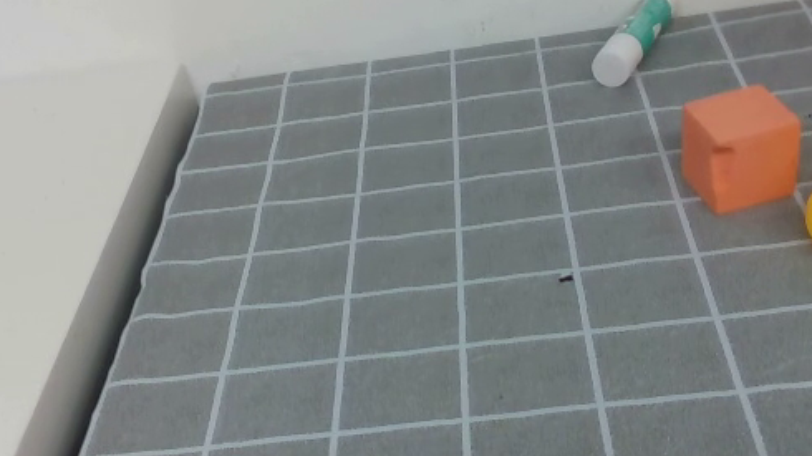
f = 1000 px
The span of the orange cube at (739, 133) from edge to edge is 6 centimeters.
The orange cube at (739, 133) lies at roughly 44 centimeters from the camera.
